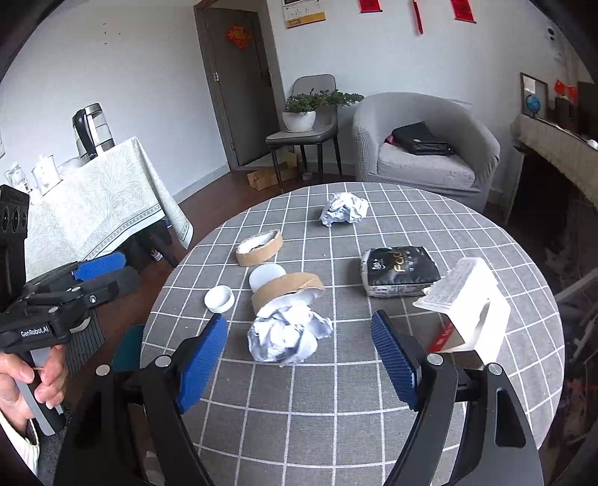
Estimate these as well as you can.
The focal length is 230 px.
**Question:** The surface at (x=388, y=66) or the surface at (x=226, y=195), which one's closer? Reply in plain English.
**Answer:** Of the surface at (x=226, y=195) and the surface at (x=388, y=66), the camera is closer to the surface at (x=388, y=66).

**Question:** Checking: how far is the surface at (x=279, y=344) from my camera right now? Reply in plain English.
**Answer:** The surface at (x=279, y=344) appears at a camera distance of 151 millimetres.

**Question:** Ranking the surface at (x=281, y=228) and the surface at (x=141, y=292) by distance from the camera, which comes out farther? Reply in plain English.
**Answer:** Between the surface at (x=281, y=228) and the surface at (x=141, y=292), the greater distance from the camera belongs to the surface at (x=141, y=292).

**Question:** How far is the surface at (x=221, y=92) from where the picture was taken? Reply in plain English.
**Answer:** Relative to the camera, the surface at (x=221, y=92) sits at a depth of 1866 millimetres.

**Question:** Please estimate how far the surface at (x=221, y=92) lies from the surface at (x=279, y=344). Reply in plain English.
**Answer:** Between the surface at (x=221, y=92) and the surface at (x=279, y=344), the distance is 2560 millimetres.

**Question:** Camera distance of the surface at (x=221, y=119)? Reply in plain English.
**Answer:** Judging by eye, the surface at (x=221, y=119) is 2031 millimetres from the camera.

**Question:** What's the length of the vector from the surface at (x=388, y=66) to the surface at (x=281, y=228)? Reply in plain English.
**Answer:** As the crow flies, the surface at (x=388, y=66) to the surface at (x=281, y=228) is 1493 millimetres.

